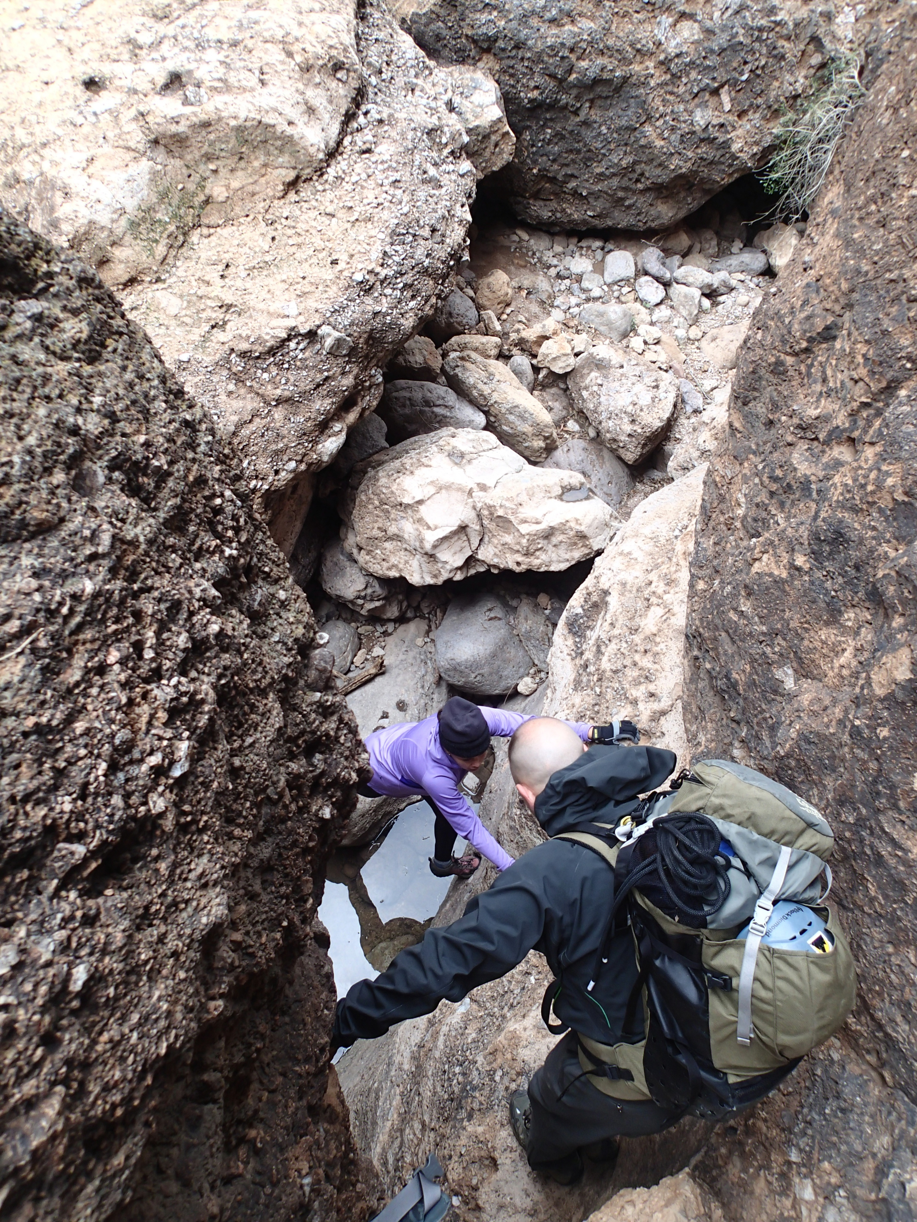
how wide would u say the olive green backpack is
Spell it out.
thirty-seven centimetres

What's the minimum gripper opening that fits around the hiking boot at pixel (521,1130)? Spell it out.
eleven centimetres

